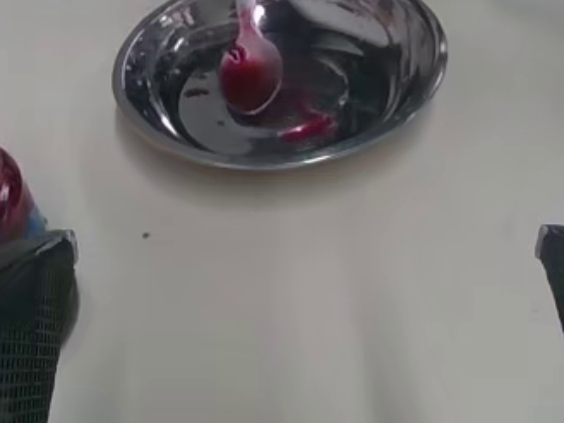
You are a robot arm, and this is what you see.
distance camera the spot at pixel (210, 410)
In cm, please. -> around 20.4 cm
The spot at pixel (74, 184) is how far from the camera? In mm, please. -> around 277 mm
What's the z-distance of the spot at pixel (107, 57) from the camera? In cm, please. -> around 33.6 cm
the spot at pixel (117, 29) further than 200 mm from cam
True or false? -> true
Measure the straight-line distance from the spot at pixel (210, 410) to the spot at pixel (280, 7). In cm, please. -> around 19.1 cm
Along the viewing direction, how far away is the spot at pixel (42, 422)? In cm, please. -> around 8.6 cm
